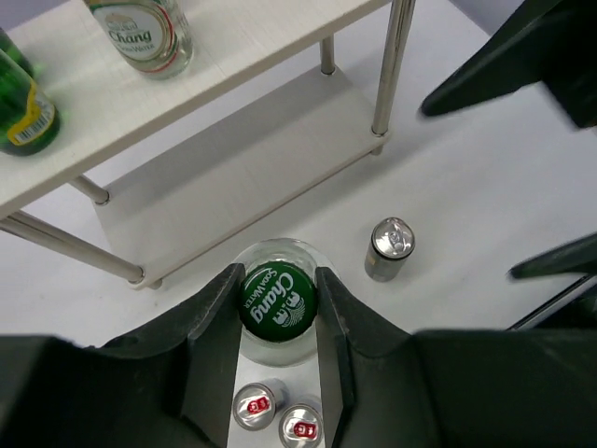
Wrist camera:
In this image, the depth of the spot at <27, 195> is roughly 31.2 cm.
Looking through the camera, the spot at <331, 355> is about 8.7 cm away.
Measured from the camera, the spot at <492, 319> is 55.6 cm away.
